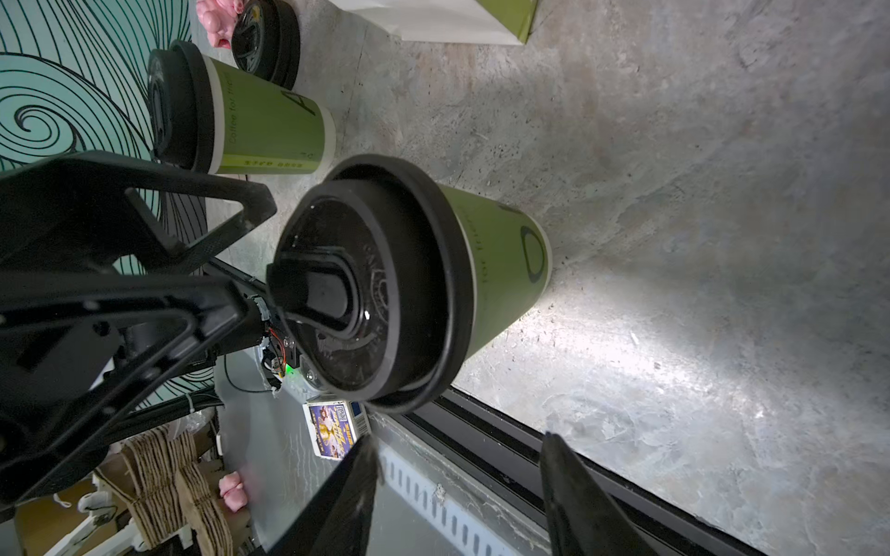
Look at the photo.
1. For alignment with the black sip lid at <369, 274>, would you move the gripper left or right? Use a full sentence.
Relative to my fingers, the black sip lid at <369, 274> is on my left.
2. Relative to the gripper, is the green cup at <230, 124> on the left? True or false?
True
3. How far ahead of the fingertips, along the approach axis, is the black sip lid at <369, 274>? Use a full sentence.
Moving straight along its axis, the tool tip reaches the level of the black sip lid at <369, 274> after 3.0 centimetres.
4. How far should I advance the hand so its fingertips are level with the green cup at <230, 124>? Use a full sentence.
The along-axis distance from the fingertips to the green cup at <230, 124> works out to 18.8 centimetres.
